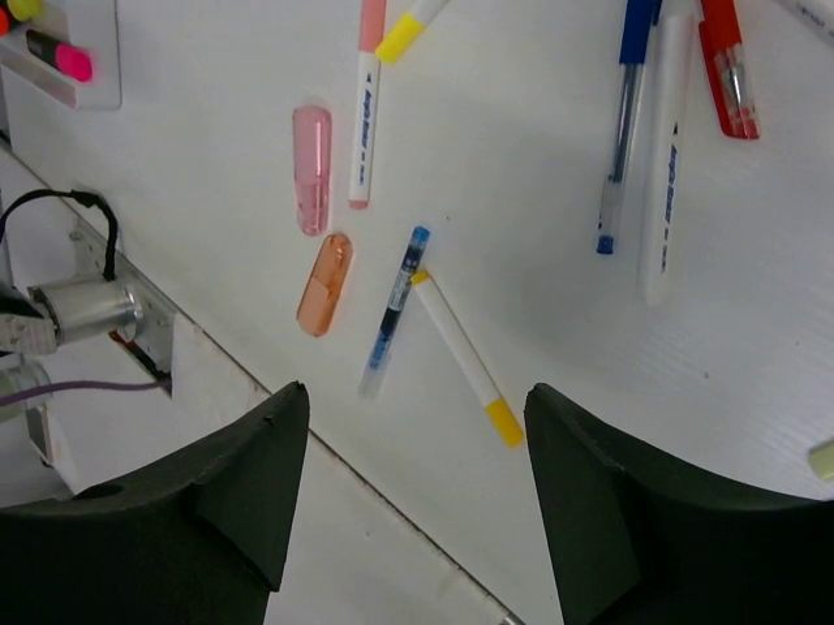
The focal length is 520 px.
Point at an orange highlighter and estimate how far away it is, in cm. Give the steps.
Location: (317, 309)
Endpoints: (309, 278), (341, 289)
Apparent size = sqrt((341 - 309)^2 + (289 - 278)^2) = 34 px
Actual size: about 2.5 cm
Depth = focal length * actual size / apparent size = 520 * 2.5 / 34 = 38.2 cm
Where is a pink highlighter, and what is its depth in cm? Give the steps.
Location: (310, 120)
Endpoints: (312, 106), (312, 236)
Apparent size = 236 - 106 = 130 px
Actual size: about 8.5 cm
Depth = focal length * actual size / apparent size = 520 * 8.5 / 130 = 34.0 cm
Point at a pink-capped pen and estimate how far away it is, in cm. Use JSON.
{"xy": [372, 31], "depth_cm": 28.6}
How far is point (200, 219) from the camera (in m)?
0.447
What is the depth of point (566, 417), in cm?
11.3
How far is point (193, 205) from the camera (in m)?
0.448
